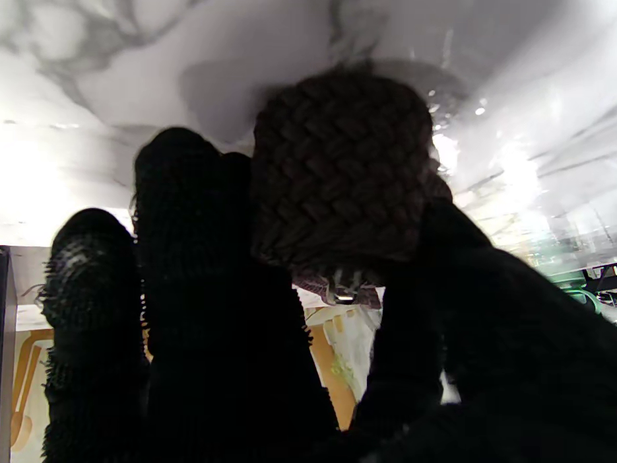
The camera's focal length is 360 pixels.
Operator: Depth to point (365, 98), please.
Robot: about 74 mm
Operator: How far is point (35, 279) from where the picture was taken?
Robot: about 188 mm
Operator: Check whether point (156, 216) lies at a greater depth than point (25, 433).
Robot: no
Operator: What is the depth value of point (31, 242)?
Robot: about 136 mm
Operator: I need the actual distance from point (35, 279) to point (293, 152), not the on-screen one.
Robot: about 193 mm
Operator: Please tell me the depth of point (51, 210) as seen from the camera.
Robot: about 112 mm
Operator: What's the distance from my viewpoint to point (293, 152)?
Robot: about 73 mm
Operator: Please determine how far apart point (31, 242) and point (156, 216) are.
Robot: about 109 mm
